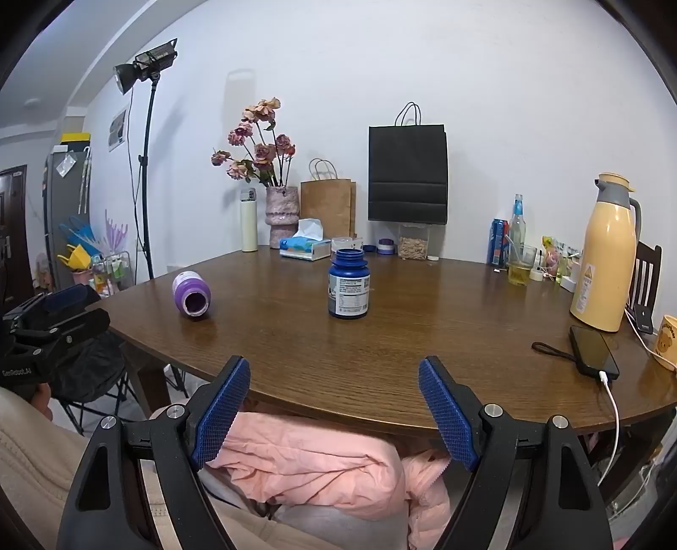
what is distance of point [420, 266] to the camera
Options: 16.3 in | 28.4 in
28.4 in
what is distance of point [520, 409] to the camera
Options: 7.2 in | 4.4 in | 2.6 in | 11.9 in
7.2 in
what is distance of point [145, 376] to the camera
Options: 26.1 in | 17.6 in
17.6 in
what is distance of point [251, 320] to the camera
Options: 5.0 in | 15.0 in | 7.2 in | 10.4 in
15.0 in
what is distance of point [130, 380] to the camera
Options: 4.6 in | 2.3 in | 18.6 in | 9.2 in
18.6 in
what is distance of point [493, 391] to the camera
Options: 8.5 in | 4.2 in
8.5 in
